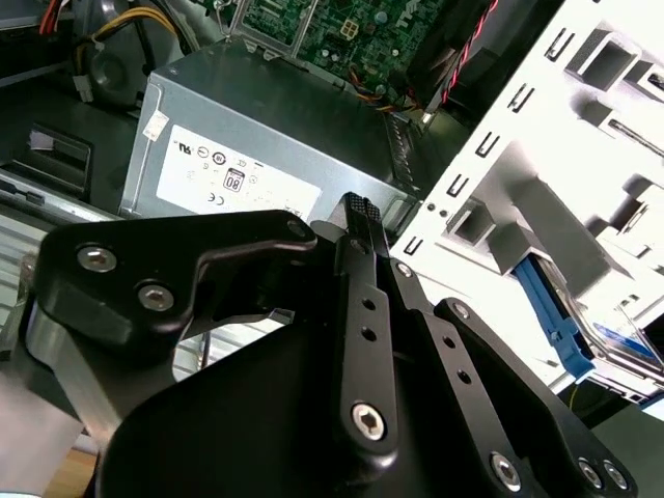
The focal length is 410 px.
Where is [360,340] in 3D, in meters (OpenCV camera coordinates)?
(0.006, 0.018, 0.081)

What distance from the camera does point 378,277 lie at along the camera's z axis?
0.411 ft

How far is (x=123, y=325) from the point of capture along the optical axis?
0.065m

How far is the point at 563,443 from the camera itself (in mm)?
81

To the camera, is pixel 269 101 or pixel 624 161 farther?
pixel 624 161

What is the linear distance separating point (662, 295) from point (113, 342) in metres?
0.532

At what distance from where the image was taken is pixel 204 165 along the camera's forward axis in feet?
0.673

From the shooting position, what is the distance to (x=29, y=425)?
38.5cm

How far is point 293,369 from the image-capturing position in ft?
0.255

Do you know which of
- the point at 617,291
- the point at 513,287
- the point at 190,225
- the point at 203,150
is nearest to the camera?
the point at 190,225

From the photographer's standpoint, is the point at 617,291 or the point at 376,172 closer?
the point at 376,172

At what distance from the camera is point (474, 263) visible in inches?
16.55

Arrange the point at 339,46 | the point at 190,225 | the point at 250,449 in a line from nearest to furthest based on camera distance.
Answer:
the point at 250,449 < the point at 190,225 < the point at 339,46

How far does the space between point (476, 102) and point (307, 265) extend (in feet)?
0.392

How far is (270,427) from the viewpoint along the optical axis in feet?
0.213

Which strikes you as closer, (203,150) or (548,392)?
(548,392)

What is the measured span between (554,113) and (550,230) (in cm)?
9.7

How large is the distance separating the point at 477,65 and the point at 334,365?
0.510 ft

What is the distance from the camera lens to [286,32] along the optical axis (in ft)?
0.962

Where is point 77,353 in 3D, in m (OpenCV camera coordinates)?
(-0.042, 0.018, 0.067)

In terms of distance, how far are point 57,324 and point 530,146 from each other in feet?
1.194

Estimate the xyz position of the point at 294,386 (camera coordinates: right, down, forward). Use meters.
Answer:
(-0.007, 0.025, 0.074)

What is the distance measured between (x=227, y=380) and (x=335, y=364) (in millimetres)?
19
